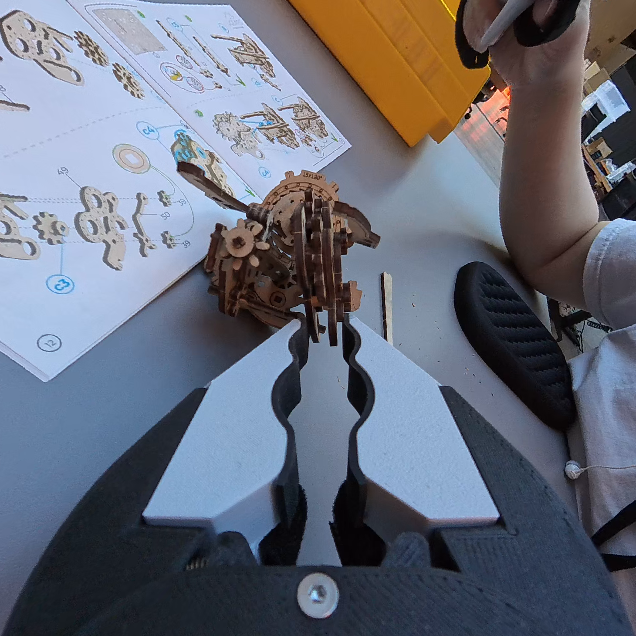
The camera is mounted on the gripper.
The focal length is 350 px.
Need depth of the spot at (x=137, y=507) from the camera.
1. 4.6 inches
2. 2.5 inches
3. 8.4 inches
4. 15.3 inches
2
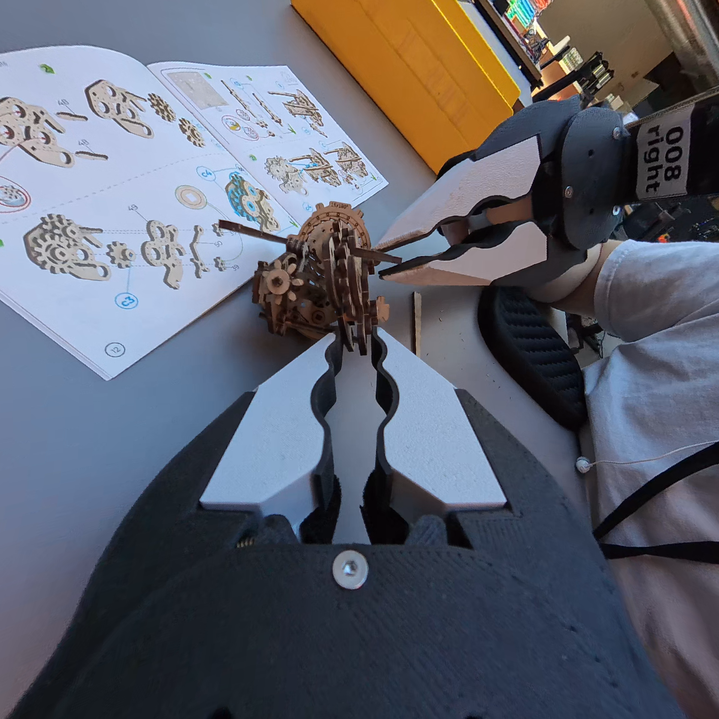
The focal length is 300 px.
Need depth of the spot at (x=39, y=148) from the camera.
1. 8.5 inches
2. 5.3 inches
2
